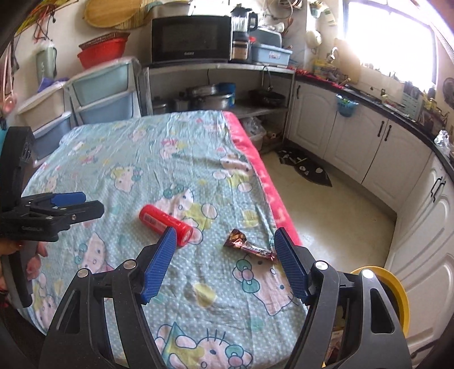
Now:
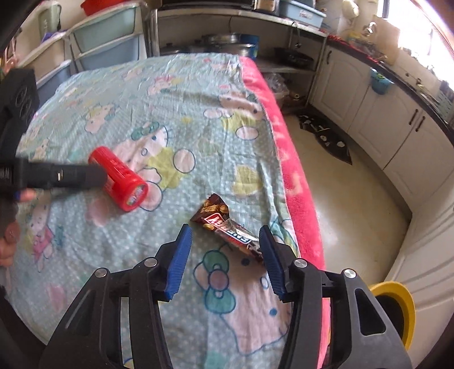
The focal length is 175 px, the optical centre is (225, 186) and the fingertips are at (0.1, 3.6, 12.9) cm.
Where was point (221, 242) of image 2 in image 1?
[245, 254]
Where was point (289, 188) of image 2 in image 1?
[277, 218]
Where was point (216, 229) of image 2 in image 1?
[241, 247]
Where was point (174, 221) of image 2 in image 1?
[214, 247]
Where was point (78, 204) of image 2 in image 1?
[136, 246]
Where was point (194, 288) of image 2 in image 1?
[235, 282]
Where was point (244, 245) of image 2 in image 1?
[258, 253]
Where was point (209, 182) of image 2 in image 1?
[229, 222]
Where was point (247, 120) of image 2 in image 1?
[243, 177]
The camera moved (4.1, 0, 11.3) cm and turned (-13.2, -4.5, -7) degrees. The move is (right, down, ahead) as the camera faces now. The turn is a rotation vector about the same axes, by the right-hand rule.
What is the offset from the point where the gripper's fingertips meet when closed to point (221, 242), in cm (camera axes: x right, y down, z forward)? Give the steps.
Match in image 1: (245, 254)
Lens distortion: small
Corrected for the turn = (245, 254) rotated by (13.2, 4.5, 7) degrees = (252, 214)
Shift in x = 252 - 221 = 31 px
Pixels from centre = 252 - 225 = 27 px
Depth = (focal length * move right - pixels from centre * move ahead) / shift = (175 * 4.1 - 27 * 11.3) / 31 = (717.5 - 305.1) / 31 = 412.4 / 31 = 13.3 cm
Right of the camera = (x - centre x) * depth / focal length = (221 - 225) * 13.3 / 175 = -0.3 cm
Down from the camera = (y - centre y) * depth / focal length = (242 - 186) * 13.3 / 175 = 4.3 cm
From the fingertips = (right, down, depth) - fingertips = (-0.3, 4.3, 13.3) - (0.1, 3.6, 12.9) = (-0.4, 0.7, 0.4) cm
Between the fingers? yes
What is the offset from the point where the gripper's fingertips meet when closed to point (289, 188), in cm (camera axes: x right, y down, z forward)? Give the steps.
Match in image 1: (277, 218)
Lens distortion: small
Corrected for the turn = (277, 218) rotated by (13.2, 4.5, 7) degrees = (289, 185)
Shift in y = 185 - 188 = -3 px, too small to triangulate
Depth by eye ~ 17.3 cm
Right of the camera ~ 6.6 cm
Down from the camera ~ 0.2 cm
From the fingertips = (right, down, depth) - fingertips = (6.6, 0.2, 17.3) - (0.1, 3.6, 12.9) = (6.5, -3.4, 4.4) cm
Between the fingers? no
